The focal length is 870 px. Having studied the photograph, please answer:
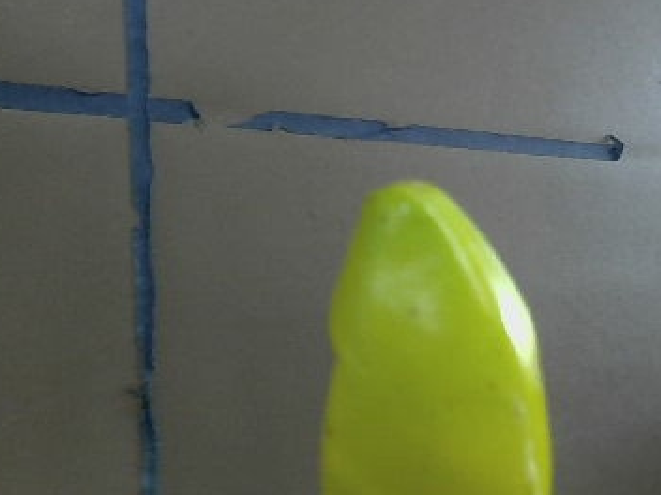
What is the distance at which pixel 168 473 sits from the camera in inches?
13.39

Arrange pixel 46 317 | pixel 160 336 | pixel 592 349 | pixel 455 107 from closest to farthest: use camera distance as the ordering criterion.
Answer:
pixel 46 317 < pixel 160 336 < pixel 455 107 < pixel 592 349

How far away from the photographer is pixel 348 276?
0.167 meters

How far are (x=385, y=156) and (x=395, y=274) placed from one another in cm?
26.4

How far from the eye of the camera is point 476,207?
0.445m

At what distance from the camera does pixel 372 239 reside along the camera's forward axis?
16.8 cm

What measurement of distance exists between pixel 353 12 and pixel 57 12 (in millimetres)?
142

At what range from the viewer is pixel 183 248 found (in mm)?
352

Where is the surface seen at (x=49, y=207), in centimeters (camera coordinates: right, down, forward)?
(-10.1, -1.5, 32.4)

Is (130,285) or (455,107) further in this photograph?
(455,107)

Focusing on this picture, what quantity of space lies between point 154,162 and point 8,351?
0.088 meters

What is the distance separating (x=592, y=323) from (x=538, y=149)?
10.3 cm

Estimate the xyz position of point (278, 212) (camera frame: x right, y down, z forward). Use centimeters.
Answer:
(-2.2, -1.5, 37.8)

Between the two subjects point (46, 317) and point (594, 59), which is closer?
point (46, 317)

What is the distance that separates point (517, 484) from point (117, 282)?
225 mm

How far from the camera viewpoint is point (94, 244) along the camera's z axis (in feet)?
1.090

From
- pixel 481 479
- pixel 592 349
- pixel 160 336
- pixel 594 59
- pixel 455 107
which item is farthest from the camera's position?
pixel 594 59

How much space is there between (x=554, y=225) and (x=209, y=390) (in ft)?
0.731

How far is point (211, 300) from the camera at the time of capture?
0.357 meters

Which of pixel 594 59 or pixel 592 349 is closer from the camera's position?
pixel 592 349

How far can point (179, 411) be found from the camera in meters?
0.345

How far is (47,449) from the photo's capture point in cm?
31.7

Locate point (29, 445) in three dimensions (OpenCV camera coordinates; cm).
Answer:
(-10.2, 6.7, 31.3)
